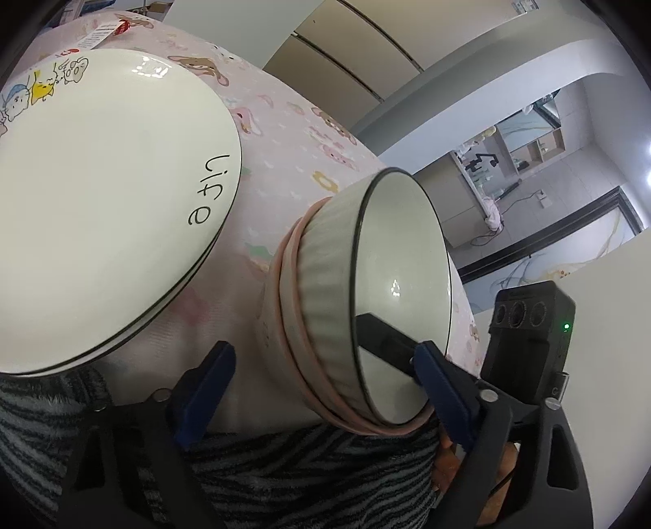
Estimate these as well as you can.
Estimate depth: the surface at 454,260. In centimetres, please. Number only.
199.2

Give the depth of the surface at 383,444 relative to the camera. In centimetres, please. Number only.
13.7

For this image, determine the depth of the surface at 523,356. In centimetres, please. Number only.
12.4

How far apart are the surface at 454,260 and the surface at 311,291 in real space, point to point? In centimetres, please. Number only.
223.7

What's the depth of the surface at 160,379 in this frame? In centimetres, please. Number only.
9.4

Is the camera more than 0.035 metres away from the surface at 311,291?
yes

